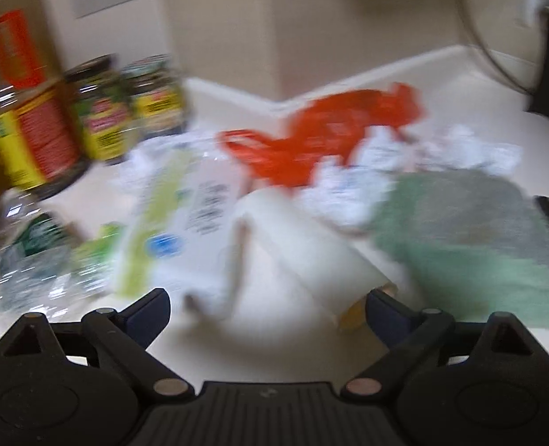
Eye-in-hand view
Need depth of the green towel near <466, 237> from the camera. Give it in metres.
Around 0.156 m.
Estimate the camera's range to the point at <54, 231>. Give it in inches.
Maybe 9.0 in.
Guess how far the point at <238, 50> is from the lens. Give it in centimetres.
27.4 cm.
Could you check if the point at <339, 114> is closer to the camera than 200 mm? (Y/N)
N.
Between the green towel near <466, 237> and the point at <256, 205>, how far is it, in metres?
I'd say 0.129 m.
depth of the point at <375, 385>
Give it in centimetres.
6.2 cm.
